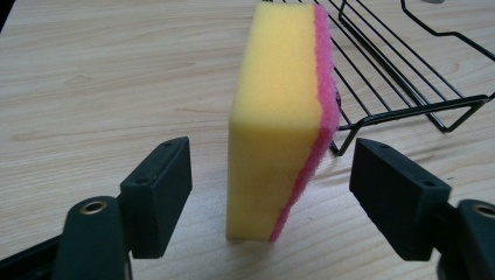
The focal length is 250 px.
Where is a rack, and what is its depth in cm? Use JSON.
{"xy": [392, 88], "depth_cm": 24.8}
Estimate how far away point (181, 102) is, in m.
0.218
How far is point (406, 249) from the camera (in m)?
0.072
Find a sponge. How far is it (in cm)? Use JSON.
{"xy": [284, 113], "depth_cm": 7.8}
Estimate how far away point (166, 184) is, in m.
0.078
